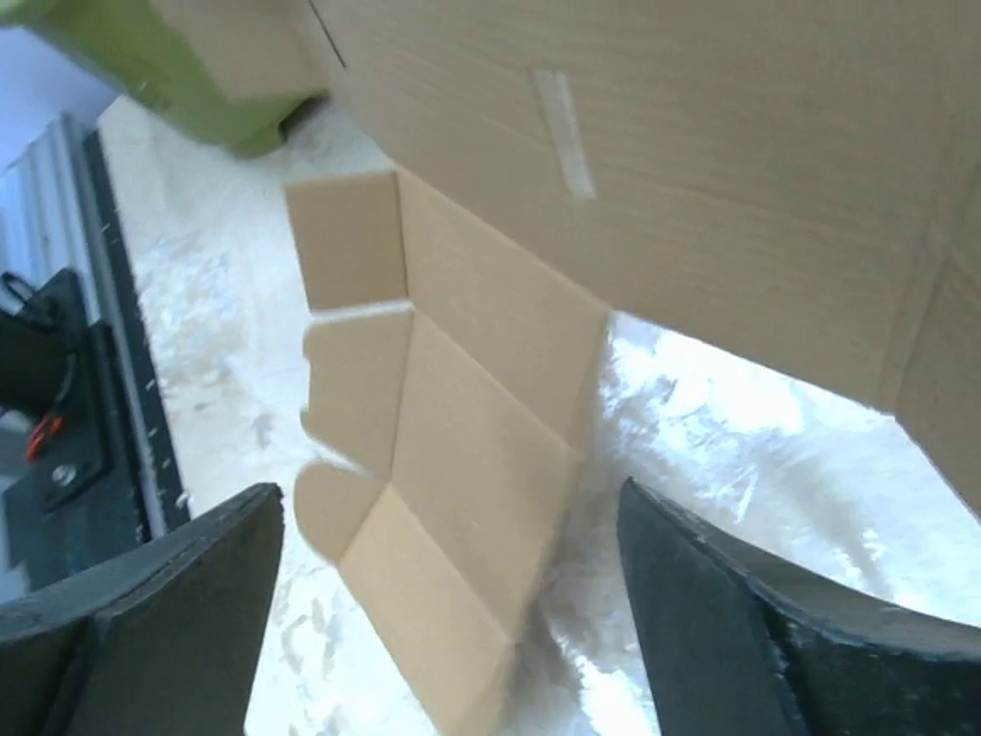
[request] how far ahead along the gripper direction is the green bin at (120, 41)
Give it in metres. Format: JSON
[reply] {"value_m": 0.30}
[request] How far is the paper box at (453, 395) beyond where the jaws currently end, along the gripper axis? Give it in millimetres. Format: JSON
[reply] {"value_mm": 89}
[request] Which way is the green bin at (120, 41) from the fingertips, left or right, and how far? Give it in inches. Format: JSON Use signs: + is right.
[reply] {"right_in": -7}
